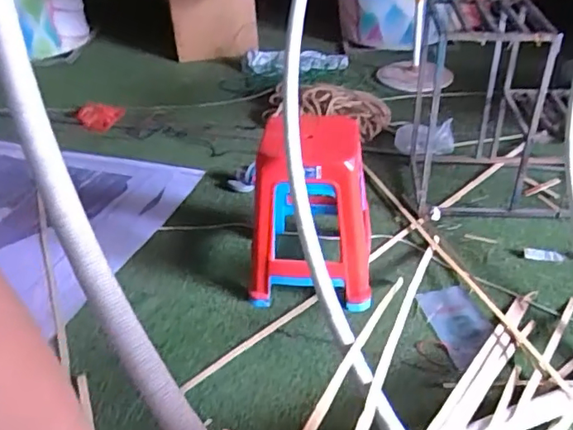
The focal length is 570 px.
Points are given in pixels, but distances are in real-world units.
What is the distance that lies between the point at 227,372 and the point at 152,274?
0.469 meters

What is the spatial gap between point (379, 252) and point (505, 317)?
0.488 m

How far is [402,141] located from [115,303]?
6.716ft

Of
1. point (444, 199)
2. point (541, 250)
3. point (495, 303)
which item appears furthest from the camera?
point (444, 199)

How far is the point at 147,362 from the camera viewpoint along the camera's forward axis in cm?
64.1

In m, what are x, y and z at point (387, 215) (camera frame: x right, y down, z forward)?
(0.385, 0.002, 2.164)

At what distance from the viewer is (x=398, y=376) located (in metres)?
1.569

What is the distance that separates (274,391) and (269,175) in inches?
22.67

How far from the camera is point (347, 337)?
1236 millimetres

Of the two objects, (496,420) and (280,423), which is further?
(280,423)

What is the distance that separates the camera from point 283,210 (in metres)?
2.005

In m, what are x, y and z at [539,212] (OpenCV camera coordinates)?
(0.980, -0.008, 2.174)

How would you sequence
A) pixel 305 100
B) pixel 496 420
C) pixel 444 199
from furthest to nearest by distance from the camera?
1. pixel 305 100
2. pixel 444 199
3. pixel 496 420

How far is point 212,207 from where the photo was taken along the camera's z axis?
2.194m

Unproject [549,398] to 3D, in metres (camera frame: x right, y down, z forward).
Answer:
(0.653, 0.455, 1.394)

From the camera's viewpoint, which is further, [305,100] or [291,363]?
[305,100]

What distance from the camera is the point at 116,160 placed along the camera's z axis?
2521mm

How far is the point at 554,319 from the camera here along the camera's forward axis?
168.1 cm

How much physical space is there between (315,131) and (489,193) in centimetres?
106.2

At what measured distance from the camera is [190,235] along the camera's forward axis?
2.034 m

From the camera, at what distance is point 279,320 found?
5.654 feet

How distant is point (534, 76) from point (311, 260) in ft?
4.581

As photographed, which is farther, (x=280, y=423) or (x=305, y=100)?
(x=305, y=100)
